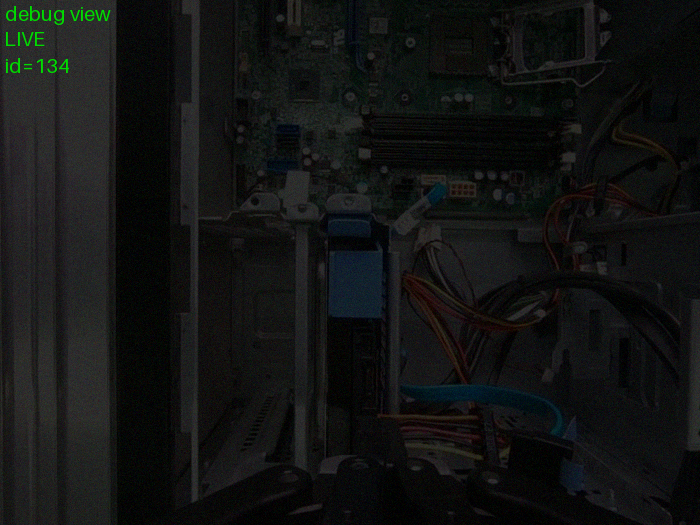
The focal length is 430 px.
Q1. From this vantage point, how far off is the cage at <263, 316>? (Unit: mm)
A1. 325 mm.

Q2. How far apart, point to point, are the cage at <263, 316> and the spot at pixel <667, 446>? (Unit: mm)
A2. 260 mm.

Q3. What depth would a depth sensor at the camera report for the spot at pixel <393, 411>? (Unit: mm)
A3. 180 mm.

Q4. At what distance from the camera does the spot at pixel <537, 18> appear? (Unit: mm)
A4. 312 mm.

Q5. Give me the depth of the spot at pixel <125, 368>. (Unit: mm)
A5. 151 mm.

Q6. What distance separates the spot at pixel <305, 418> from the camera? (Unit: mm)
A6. 174 mm.

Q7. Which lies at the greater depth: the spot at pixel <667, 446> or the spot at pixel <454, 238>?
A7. The spot at pixel <454, 238>.

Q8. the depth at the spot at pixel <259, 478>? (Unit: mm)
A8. 101 mm.

